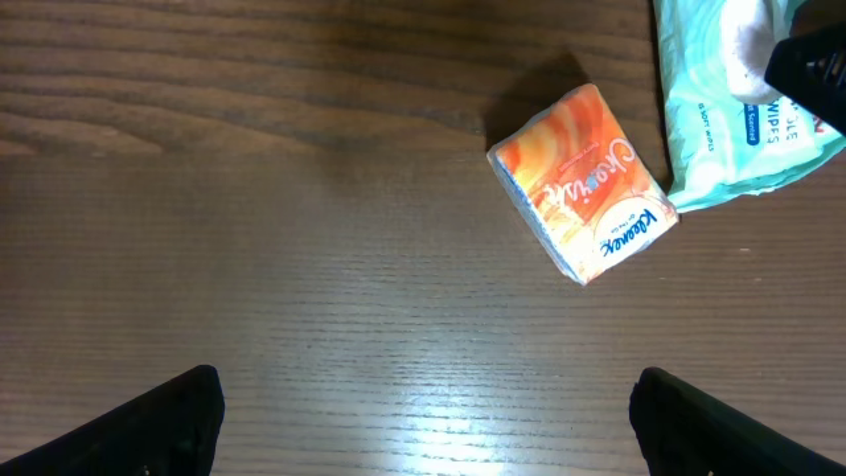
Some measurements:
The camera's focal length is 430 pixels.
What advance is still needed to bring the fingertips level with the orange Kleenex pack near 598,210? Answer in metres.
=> Roughly 0.098 metres
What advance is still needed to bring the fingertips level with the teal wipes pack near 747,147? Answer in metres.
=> Roughly 0.108 metres
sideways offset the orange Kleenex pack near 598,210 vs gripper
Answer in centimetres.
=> Right: 7.3 centimetres
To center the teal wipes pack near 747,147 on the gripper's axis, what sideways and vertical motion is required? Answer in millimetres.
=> Right: 136 millimetres and up: 28 millimetres
